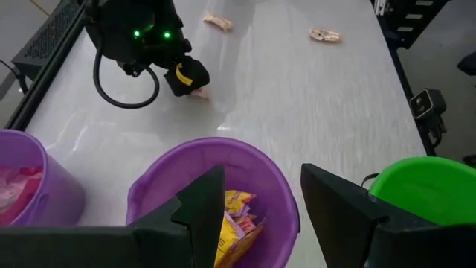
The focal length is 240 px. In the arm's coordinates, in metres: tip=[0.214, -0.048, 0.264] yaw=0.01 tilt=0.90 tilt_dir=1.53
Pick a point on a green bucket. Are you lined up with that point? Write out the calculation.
Green bucket: at (425, 184)
Where the gripper would land if lowered vertically: (240, 239)
Gap right in the picture: about 0.217 m
Gap up in the picture: about 0.057 m
Picture right, in the arm's axes = (cos(yaw), sin(yaw)) = (cos(0.01), sin(0.01)) = (1.000, 0.010)
Picture up, in the arm's axes = (-sin(yaw), cos(yaw)) = (-0.010, 1.000)
Move = gap right * picture right + gap up * picture up = 0.217 * (1.000, 0.010) + 0.057 * (-0.010, 1.000) = (0.216, 0.059) m
Target = tip + move = (0.214, -0.048) + (0.216, 0.059) = (0.430, 0.011) m
Length of the move = sqrt(0.216^2 + 0.059^2) = 0.224 m
Lined up (within 0.02 m)? 0.224 >= 0.02, so no
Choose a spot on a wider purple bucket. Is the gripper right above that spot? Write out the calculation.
Wider purple bucket: at (253, 175)
Where the gripper would land if lowered vertically: (240, 239)
Gap right in the picture: about 0.017 m
Gap up in the picture: about 0.072 m
Picture right, in the arm's axes = (cos(yaw), sin(yaw)) = (cos(0.01), sin(0.01)) = (1.000, 0.010)
Picture up, in the arm's axes = (-sin(yaw), cos(yaw)) = (-0.010, 1.000)
Move = gap right * picture right + gap up * picture up = 0.017 * (1.000, 0.010) + 0.072 * (-0.010, 1.000) = (0.016, 0.072) m
Target = tip + move = (0.214, -0.048) + (0.016, 0.072) = (0.230, 0.024) m
Length of the move = sqrt(0.016^2 + 0.072^2) = 0.074 m
Lined up (within 0.02 m)? 0.074 >= 0.02, so no
